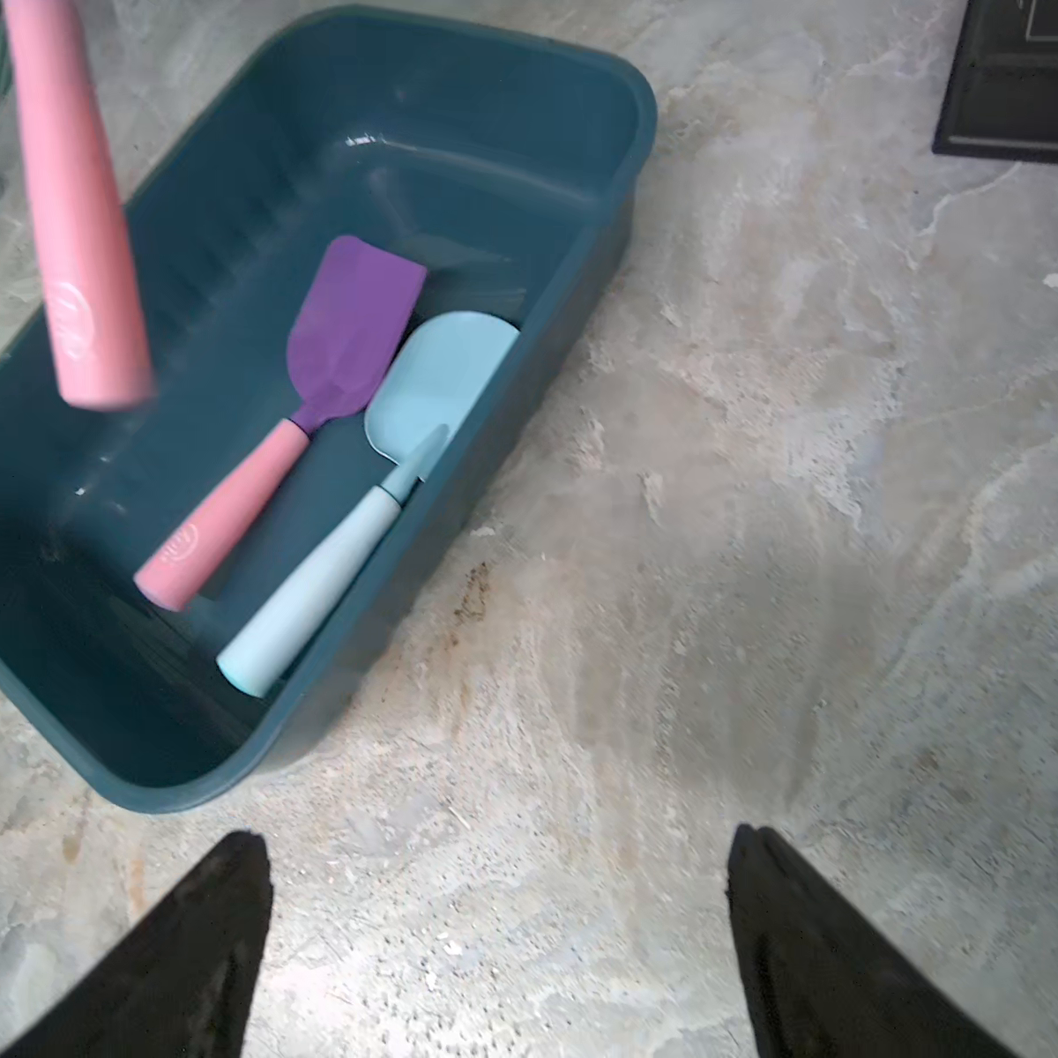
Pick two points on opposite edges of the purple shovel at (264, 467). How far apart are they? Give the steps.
Actual span: about 19.2 cm
Opposite edges: (181, 608), (390, 254)
Span in pixels = sqrt((390 - 181)^2 + (608 - 254)^2) = 411 px
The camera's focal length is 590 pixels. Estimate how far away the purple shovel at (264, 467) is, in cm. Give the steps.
Depth = focal length * actual span / span in pixels = 590 * 19.2 / 411 = 27.6 cm
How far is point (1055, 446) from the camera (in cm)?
23.5
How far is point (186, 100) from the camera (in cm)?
44.5
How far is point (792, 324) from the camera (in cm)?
27.6
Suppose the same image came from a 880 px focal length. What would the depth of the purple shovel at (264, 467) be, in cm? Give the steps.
Depth = focal length * actual span / span in pixels = 880 * 19.2 / 411 = 41.1 cm
